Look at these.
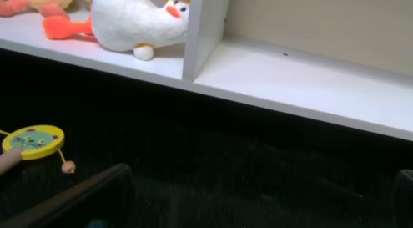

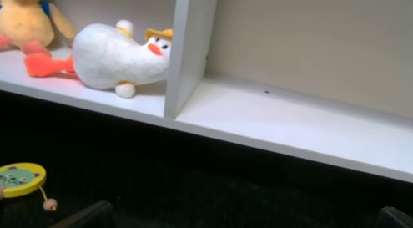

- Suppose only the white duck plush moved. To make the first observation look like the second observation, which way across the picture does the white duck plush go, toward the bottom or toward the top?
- toward the bottom
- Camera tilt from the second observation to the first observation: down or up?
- down
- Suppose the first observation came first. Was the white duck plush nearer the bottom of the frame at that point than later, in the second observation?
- no
